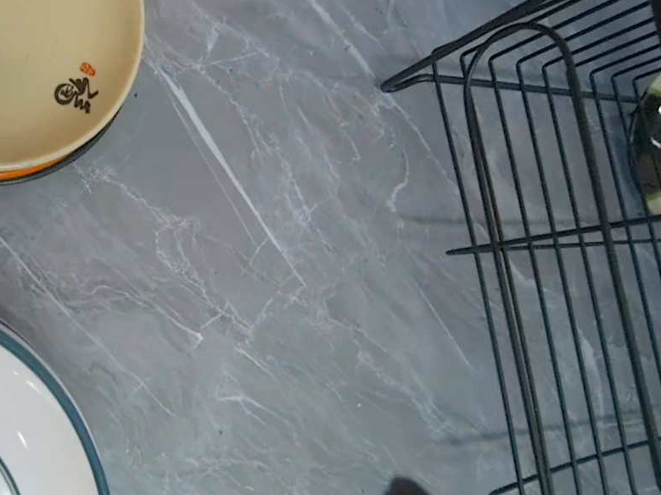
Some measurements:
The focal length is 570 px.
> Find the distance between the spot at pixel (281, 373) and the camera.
30.8cm.
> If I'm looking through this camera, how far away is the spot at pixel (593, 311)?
48.4cm.
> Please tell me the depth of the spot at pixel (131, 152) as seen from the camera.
27.0cm.
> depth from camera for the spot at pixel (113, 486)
24.2cm.
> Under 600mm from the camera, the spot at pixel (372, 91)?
Yes.
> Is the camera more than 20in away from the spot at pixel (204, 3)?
No.
